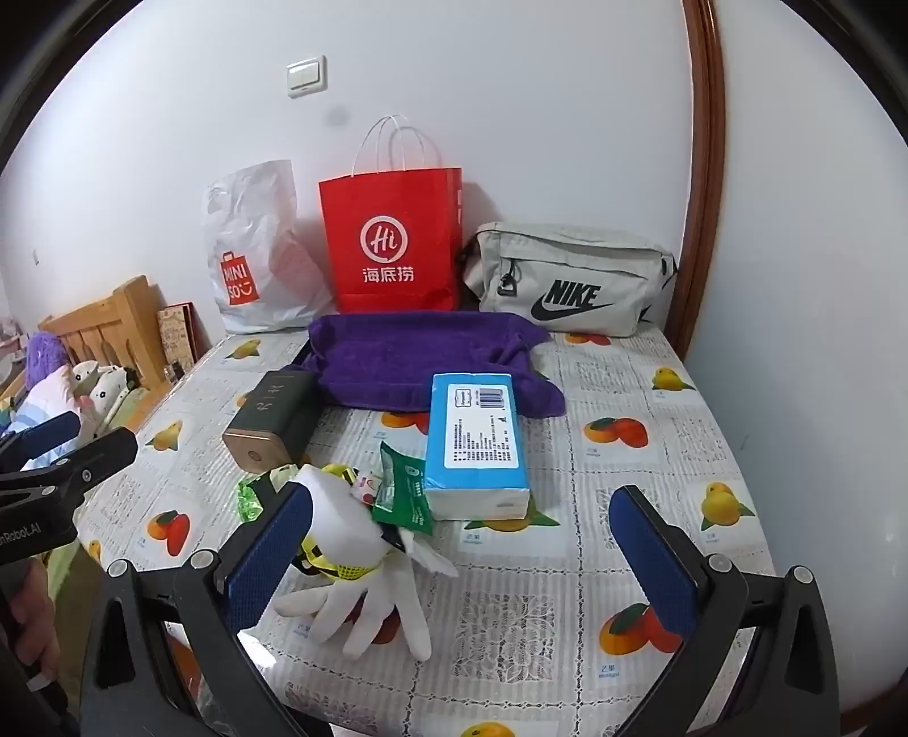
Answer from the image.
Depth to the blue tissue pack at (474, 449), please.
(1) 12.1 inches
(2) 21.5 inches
1
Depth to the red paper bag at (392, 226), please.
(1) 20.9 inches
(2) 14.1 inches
1
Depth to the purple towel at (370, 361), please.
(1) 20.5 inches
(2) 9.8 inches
1
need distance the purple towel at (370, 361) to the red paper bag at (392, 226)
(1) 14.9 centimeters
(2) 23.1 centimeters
2
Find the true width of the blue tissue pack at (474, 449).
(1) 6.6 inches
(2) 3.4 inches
2
